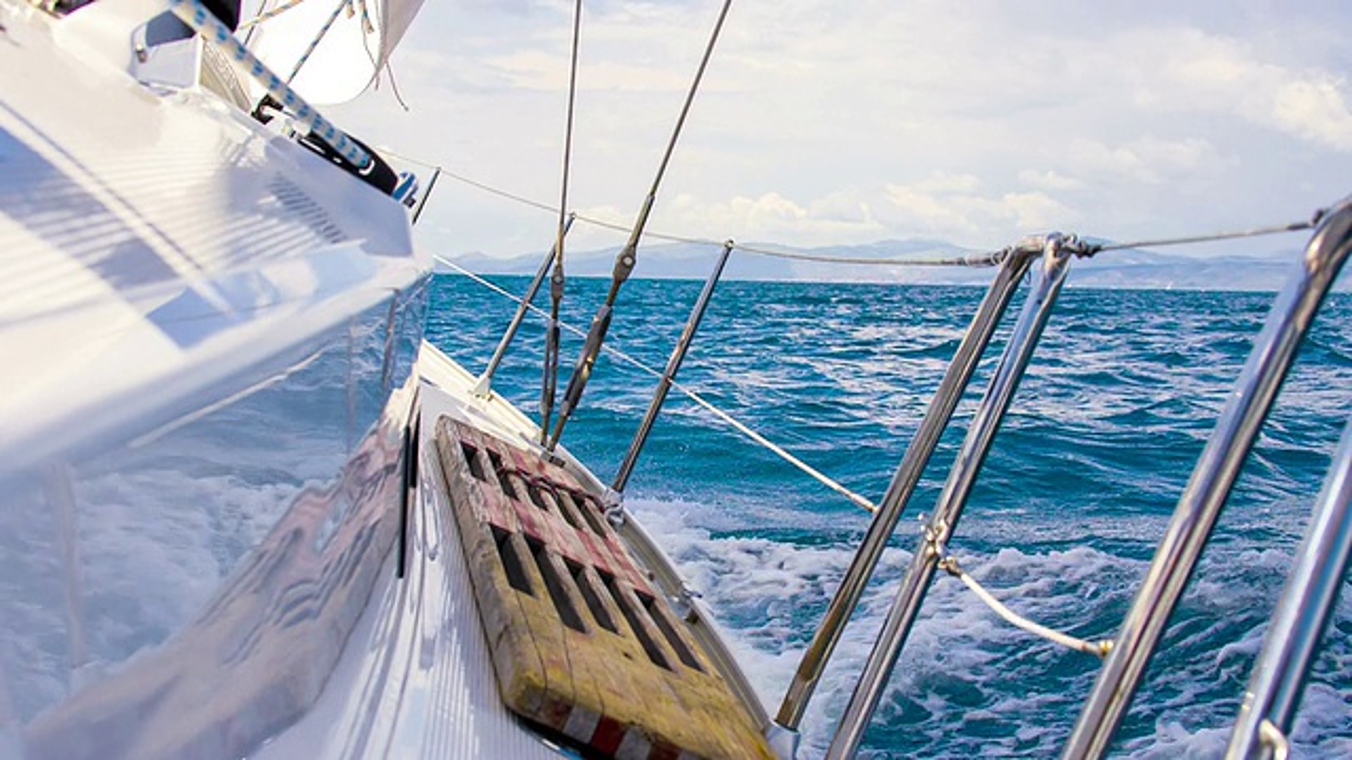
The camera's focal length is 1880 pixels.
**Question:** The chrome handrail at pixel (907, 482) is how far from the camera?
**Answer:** 206.5cm

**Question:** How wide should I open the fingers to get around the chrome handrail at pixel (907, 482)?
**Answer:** 2.4cm

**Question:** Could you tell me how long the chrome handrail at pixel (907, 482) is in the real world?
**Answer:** 60.0cm

